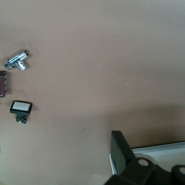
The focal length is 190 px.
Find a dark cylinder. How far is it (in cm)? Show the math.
Position in the image: (0, 83)
Edges: (0, 70), (0, 97)
Apparent size = 97 − 70 = 27 px
Actual size ≈ 6.7 cm
Depth = focal length × actual size ÷ apparent size = 190 × 6.7 ÷ 27 = 47.1 cm
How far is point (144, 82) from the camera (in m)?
0.448
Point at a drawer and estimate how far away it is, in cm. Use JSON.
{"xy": [175, 158], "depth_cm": 51.4}
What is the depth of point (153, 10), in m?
0.377
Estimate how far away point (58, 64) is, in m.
0.439
